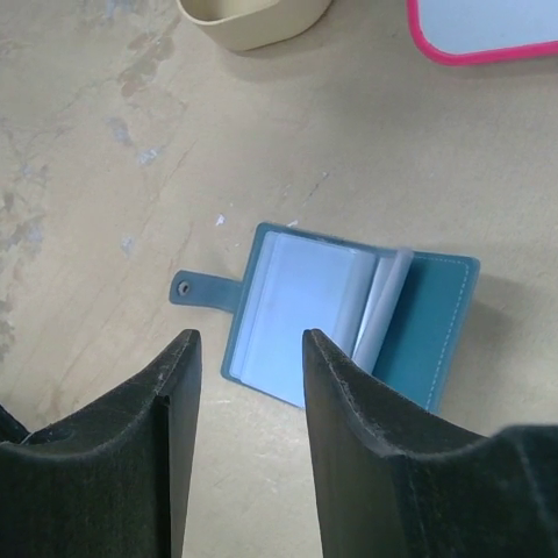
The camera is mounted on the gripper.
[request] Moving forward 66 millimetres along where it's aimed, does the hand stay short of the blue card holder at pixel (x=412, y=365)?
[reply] no
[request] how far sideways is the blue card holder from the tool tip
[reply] 72 millimetres right
